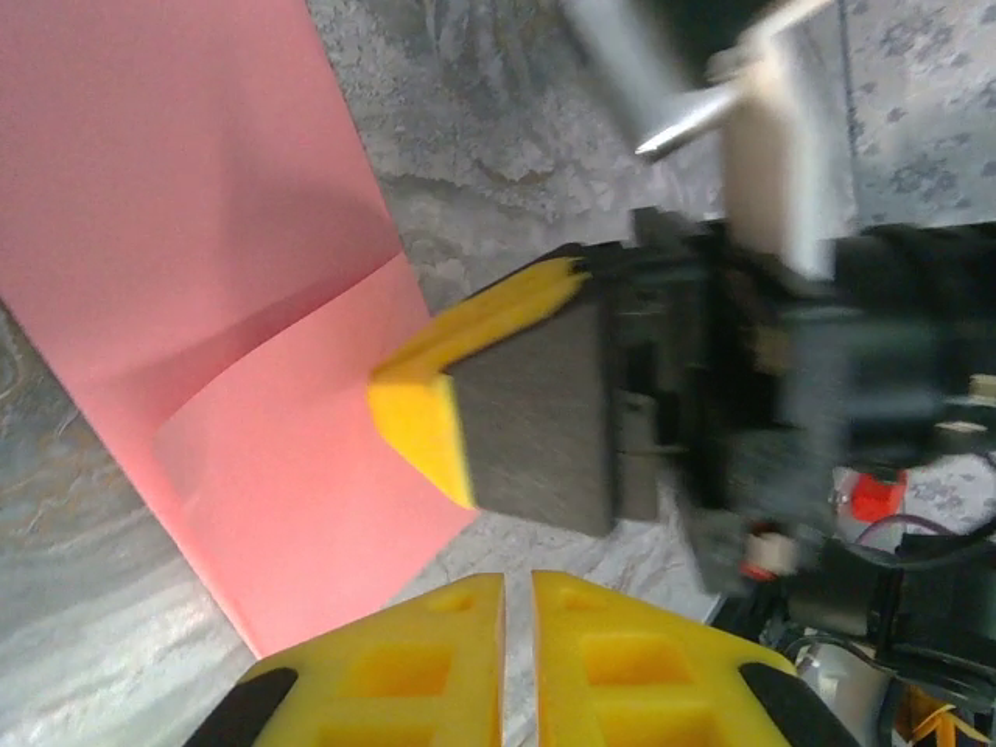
up/down move to align with the pink sheet at (x=192, y=203) (tool frame) - 4.5 cm up
the pink sheet at (x=192, y=203) left/right of gripper - left
the pink sheet at (x=192, y=203) depth value - 14.9 cm
